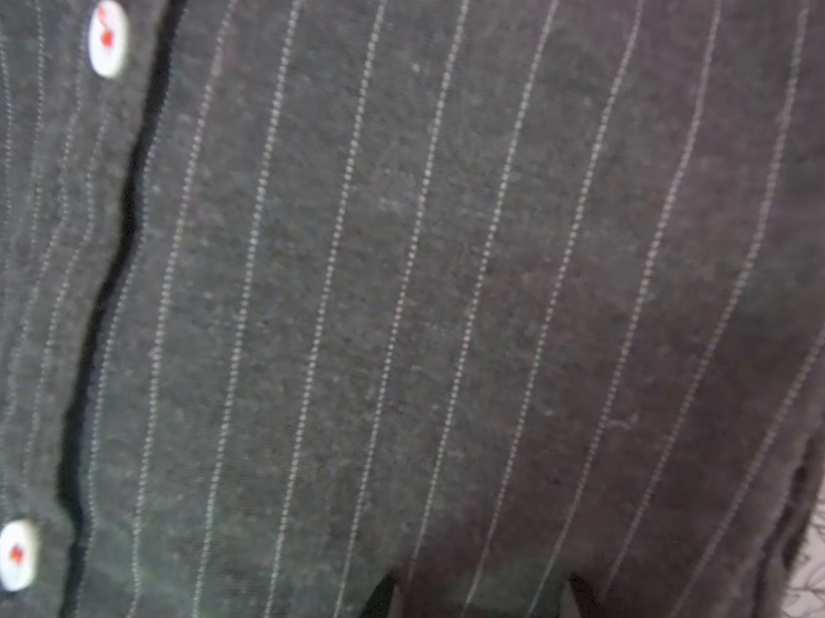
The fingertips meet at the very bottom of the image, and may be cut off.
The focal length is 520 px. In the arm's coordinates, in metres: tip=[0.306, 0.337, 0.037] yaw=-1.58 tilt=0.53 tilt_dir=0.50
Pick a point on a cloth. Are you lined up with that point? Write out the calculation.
Cloth: pixel (415, 288)
Where the gripper would land: (490, 584)
Error right in the picture: about -0.012 m
Error up in the picture: about 0.056 m
Picture right, in the arm's axes = (cos(yaw), sin(yaw)) = (cos(-1.58), sin(-1.58)) = (-0.009, -1.000)
Picture up, in the arm's axes = (-sin(yaw), cos(yaw)) = (1.000, -0.009)
Move = error right * picture right + error up * picture up = -0.012 * (-0.009, -1.000) + 0.056 * (1.000, -0.009) = (0.056, 0.011) m
New position = tip + move = (0.306, 0.337) + (0.056, 0.011) = (0.362, 0.348) m
Length of the move = sqrt(0.056^2 + 0.011^2) = 0.057 m
Lined up (within 0.02 m)? 0.057 >= 0.02, so no
